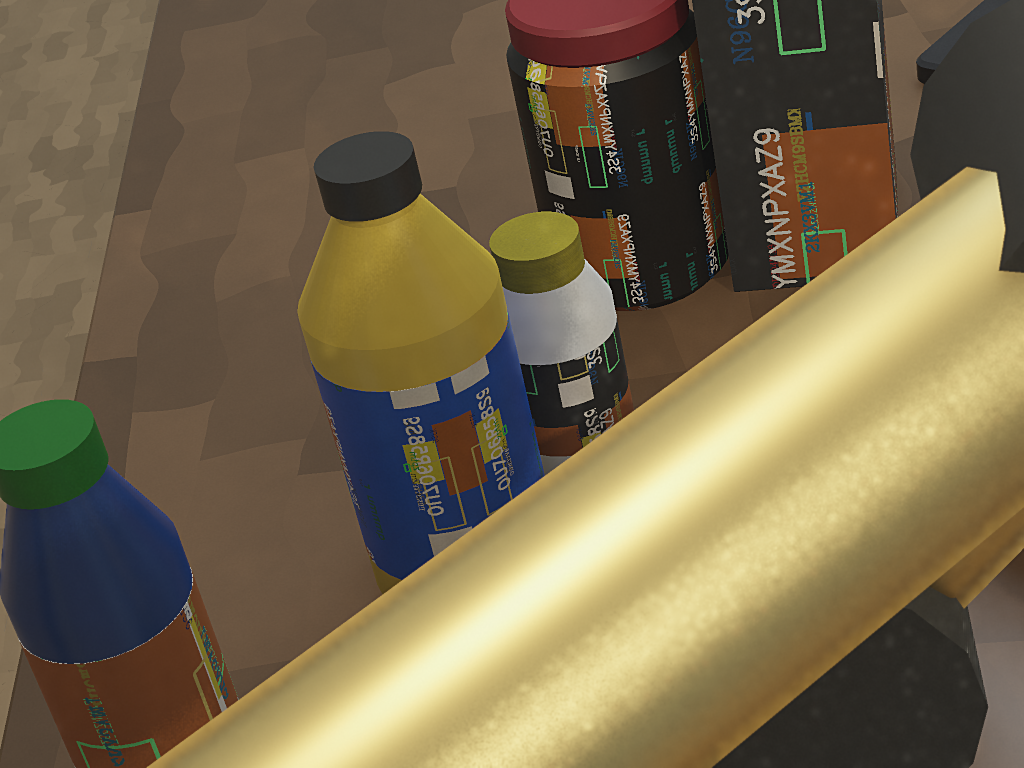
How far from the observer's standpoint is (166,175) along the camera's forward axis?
947 mm

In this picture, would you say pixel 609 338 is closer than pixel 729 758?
No

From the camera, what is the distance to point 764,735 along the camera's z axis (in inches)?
14.77

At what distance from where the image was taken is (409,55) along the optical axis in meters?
1.004

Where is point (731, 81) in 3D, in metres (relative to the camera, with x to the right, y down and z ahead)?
(0.079, -0.109, 0.724)

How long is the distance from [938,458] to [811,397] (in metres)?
0.021

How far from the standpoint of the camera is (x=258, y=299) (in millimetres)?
840

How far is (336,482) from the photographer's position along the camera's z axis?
72.7cm

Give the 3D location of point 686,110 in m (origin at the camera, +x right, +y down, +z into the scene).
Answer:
(0.064, -0.100, 0.737)

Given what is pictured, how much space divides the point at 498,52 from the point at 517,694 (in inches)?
29.26

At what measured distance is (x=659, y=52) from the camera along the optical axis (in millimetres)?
722

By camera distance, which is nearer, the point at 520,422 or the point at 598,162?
the point at 520,422

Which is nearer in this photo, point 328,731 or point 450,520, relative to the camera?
point 328,731

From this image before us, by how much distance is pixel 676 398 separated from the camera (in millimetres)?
308

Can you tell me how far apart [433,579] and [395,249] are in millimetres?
309

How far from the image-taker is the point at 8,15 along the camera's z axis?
2.818m

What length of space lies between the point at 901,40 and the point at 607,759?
0.696 metres
